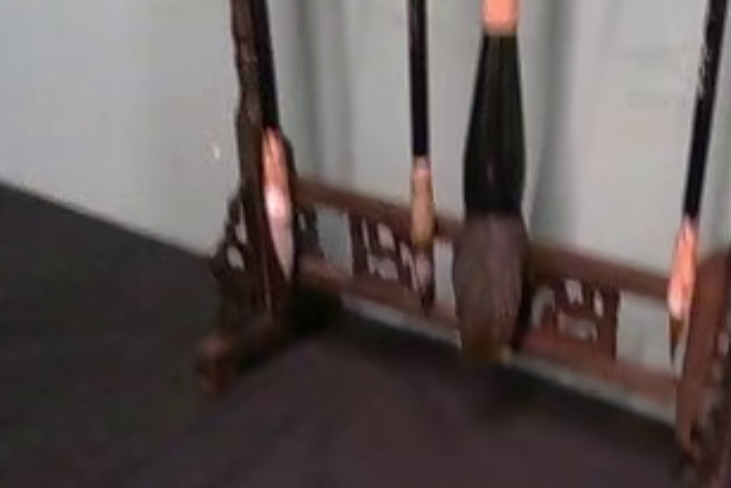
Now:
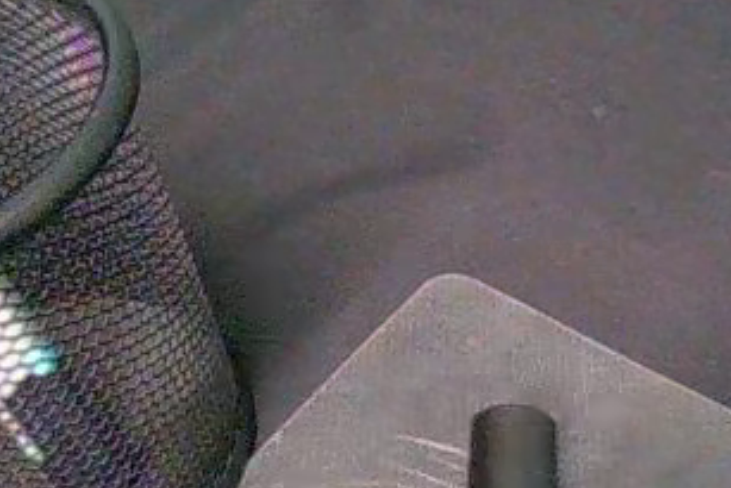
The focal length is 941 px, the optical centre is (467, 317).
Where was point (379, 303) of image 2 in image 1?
out of view
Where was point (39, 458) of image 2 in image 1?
out of view
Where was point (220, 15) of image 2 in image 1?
out of view
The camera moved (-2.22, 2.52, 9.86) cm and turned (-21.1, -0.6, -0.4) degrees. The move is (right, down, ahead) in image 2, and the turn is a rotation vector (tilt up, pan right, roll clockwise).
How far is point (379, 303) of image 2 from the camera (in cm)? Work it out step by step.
In image 1: out of view, so can't triangulate
Depth by eye: about 24.3 cm
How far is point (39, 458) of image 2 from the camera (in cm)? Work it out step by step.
In image 1: out of view, so can't triangulate
Depth by eye: about 15.9 cm
